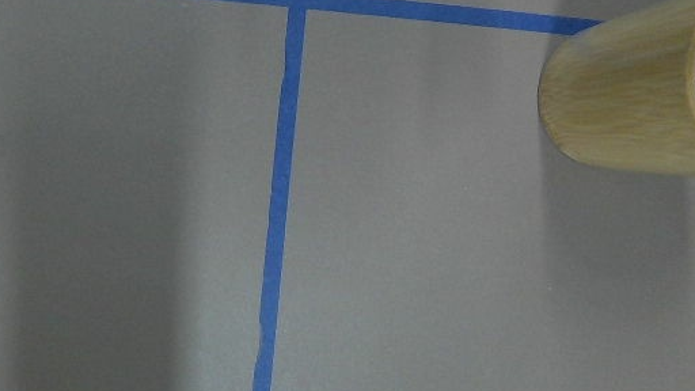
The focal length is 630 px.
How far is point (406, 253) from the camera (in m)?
0.36
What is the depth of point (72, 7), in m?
0.34
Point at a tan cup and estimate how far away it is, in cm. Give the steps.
Position in the image: (623, 99)
Edge pixels: (640, 12), (640, 170)
Apparent size = 170 − 12 = 158 px
Actual size ≈ 7.2 cm
Depth = focal length × actual size ÷ apparent size = 630 × 7.2 ÷ 158 = 28.7 cm
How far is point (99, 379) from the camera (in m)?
0.35
